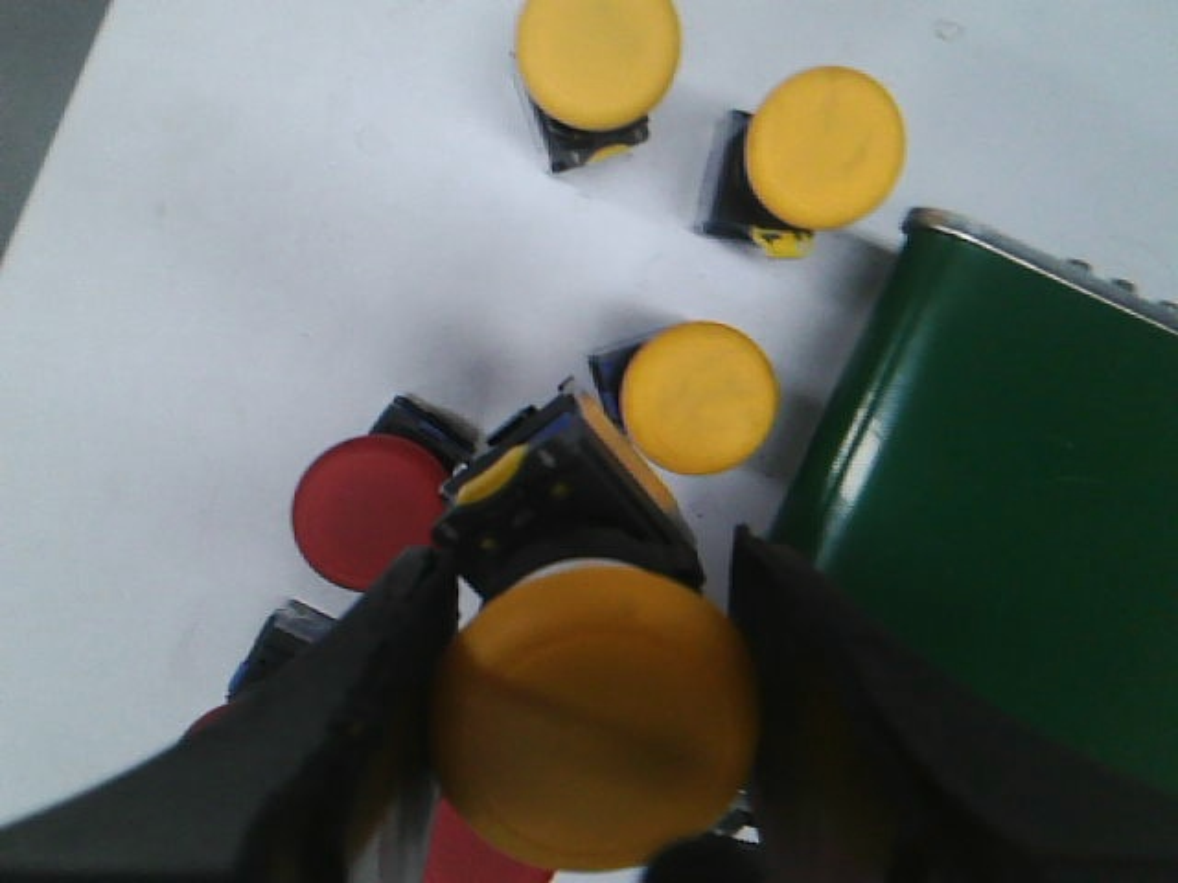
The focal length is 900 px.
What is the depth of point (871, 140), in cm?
21.5
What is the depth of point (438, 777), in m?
0.104
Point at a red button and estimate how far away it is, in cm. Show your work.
Position in the image: (365, 497)
Edges: (303, 551), (434, 456)
Apparent span = sqrt((434 - 303)^2 + (551 - 456)^2) = 162 px
Actual span ≈ 3.7 cm
Depth = focal length * actual span / apparent span = 900 * 3.7 / 162 = 20.6 cm
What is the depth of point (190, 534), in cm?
28.5
